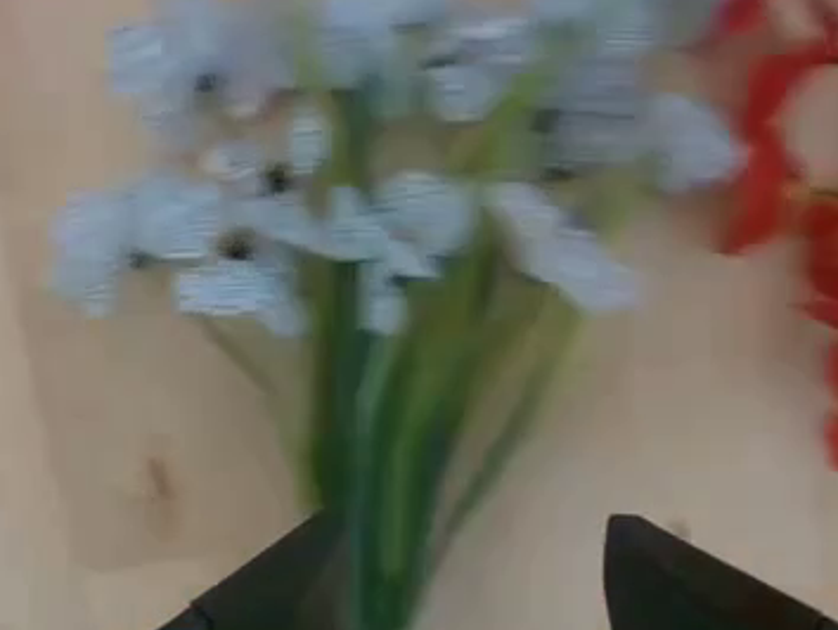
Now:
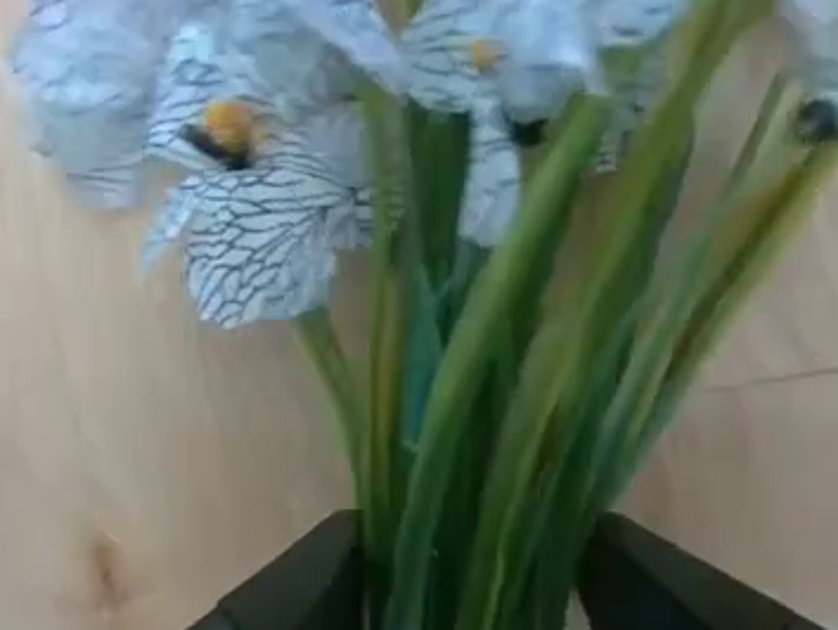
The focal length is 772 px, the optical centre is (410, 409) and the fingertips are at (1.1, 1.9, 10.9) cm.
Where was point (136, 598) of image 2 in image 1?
[180, 495]
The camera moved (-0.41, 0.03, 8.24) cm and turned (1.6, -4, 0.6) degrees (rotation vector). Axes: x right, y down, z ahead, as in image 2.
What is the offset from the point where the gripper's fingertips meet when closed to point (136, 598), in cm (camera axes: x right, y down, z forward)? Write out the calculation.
Same point in image 1: (180, 495)
Lens distortion: small
With the camera's turn undone = (180, 495) rotated by (-1.6, 4, -0.6) degrees = (238, 517)
Shift in x = 238 - 136 = 102 px
Pixels from centre = 238 - 410 = -172 px
Depth = (focal length * move right - pixels from centre * move ahead) / shift = (772 * (-0.41) - (-172) * 8.24) / 102 = (-316.52 - (-1417.28)) / 102 = 1100.76 / 102 = 10.8 cm
Right of the camera = (x - centre x) * depth / focal length = (136 - 410) * 10.8 / 772 = -3.8 cm
Down from the camera = (y - centre y) * depth / focal length = (598 - 409) * 10.8 / 772 = 2.6 cm
Offset = (right, down, depth) - fingertips = (-3.8, 2.6, 10.8) - (1.1, 1.9, 10.9) = (-4.9, 0.7, -0.1) cm
Would closing now pinch that exact spot? maybe
